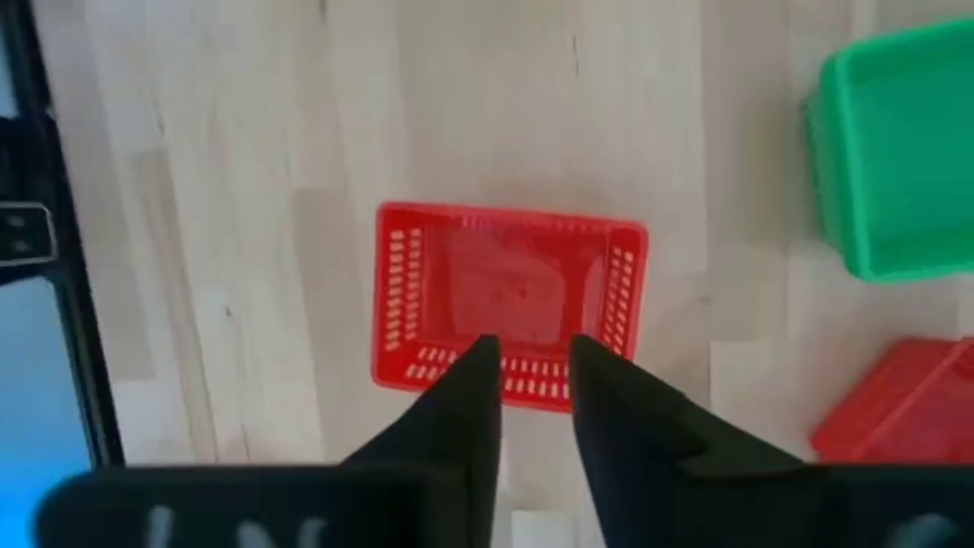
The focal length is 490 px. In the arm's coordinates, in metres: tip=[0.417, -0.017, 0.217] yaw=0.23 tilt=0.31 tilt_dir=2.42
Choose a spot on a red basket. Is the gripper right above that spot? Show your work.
Red basket: pixel (525, 276)
Spot straight below the gripper: (563, 267)
Gap right in the image ≈ -0.025 m
Gap up in the image ≈ -0.006 m
Image right, in the arm's axes = (cos(yaw), sin(yaw)) = (cos(0.23), sin(0.23)) = (0.974, 0.228)
Image up, in the arm's axes = (-sin(yaw), cos(yaw)) = (-0.228, 0.974)
Move = gap right · image right + gap up · image up = -0.025 · (0.974, 0.228) + (-0.006) · (-0.228, 0.974) = (-0.023, -0.012) m
Goal = tip + move = (0.417, -0.017) + (-0.023, -0.012) = (0.394, -0.029) m
Distance to move = √((-0.023)² + (-0.012)²) = 0.026 m
Lined up (within 0.02 m)? 0.026 ≥ 0.02, so no
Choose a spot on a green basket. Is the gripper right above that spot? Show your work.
Green basket: pixel (891, 104)
Spot straight below the gripper: (563, 267)
Gap right in the image ≈ 0.178 m
Gap up in the image ≈ 0.094 m
Image right, in the arm's axes = (cos(yaw), sin(yaw)) = (cos(0.23), sin(0.23)) = (0.974, 0.228)
Image up, in the arm's axes = (-sin(yaw), cos(yaw)) = (-0.228, 0.974)
Move = gap right · image right + gap up · image up = 0.178 · (0.974, 0.228) + 0.094 · (-0.228, 0.974) = (0.152, 0.132) m
Goal = tip + move = (0.417, -0.017) + (0.152, 0.132) = (0.569, 0.115) m
Distance to move = √(0.152² + 0.132²) = 0.201 m
Lined up (within 0.02 m)? 0.201 ≥ 0.02, so no
